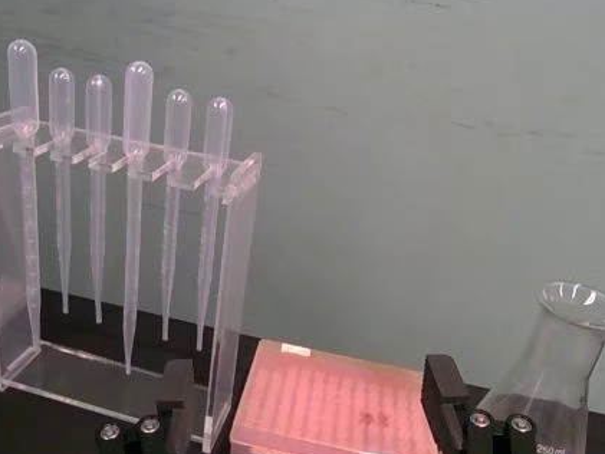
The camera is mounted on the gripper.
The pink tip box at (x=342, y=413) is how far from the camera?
13.2 in
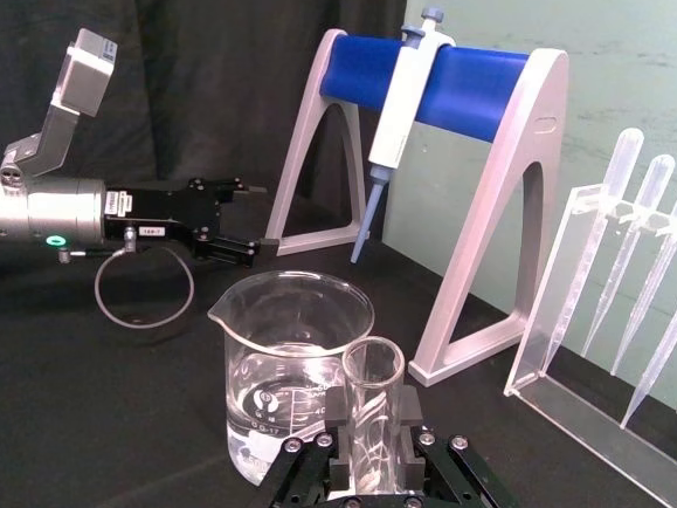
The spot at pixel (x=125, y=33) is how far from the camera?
27.4 in
